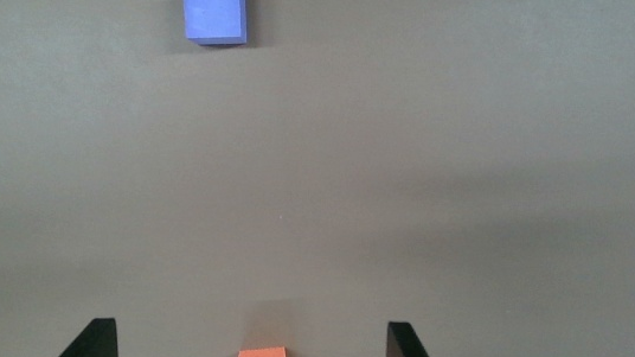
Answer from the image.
end effector to the blue block axial = 34.4 centimetres
offset from gripper axis to the blue block = left: 6.2 centimetres and up: 19.1 centimetres
